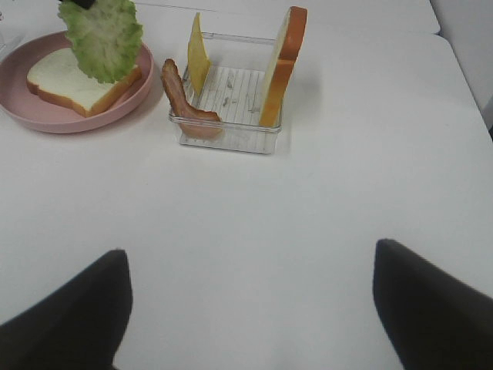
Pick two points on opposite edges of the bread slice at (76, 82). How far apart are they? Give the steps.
Real size ~ 12.8 cm
Edge pixels: (29, 70), (122, 94)
Size in pixels = sqrt((122 - 29)**2 + (94 - 70)**2) = 96 px
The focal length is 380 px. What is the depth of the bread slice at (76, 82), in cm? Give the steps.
Depth = focal length * real size / size in pixels = 380 * 12.8 / 96 = 50.7 cm
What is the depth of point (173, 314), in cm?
34.6
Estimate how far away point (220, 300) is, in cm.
35.5
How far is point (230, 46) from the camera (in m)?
0.56
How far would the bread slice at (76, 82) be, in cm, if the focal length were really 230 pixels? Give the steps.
Depth = focal length * real size / size in pixels = 230 * 12.8 / 96 = 30.7 cm
